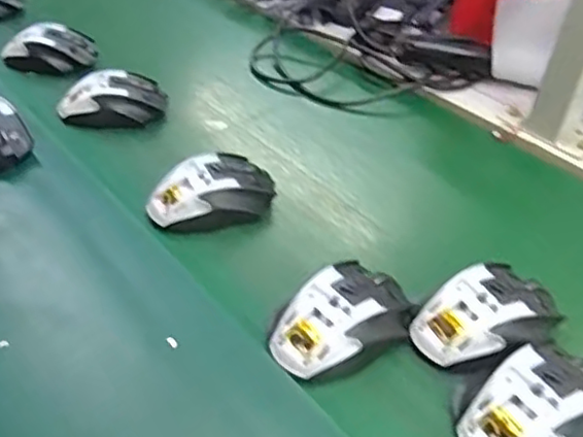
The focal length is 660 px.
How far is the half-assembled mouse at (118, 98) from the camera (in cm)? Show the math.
Edges: (57, 102), (168, 102)
Physical span ~ 12.3 cm
Span in pixels = 168 - 57 = 111 px
Distance from the camera = focal length * physical span / span in pixels = 660 * 12.3 / 111 = 73.1 cm
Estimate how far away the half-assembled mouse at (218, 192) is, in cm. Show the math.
Edges: (145, 208), (274, 182)
Physical span ~ 11.9 cm
Span in pixels = sqrt((274 - 145)**2 + (208 - 182)**2) = 132 px
Distance from the camera = focal length * physical span / span in pixels = 660 * 11.9 / 132 = 59.5 cm
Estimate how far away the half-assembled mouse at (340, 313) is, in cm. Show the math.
Edges: (275, 361), (396, 282)
Physical span ~ 10.5 cm
Span in pixels = sqrt((396 - 275)**2 + (361 - 282)**2) = 145 px
Distance from the camera = focal length * physical span / span in pixels = 660 * 10.5 / 145 = 47.8 cm
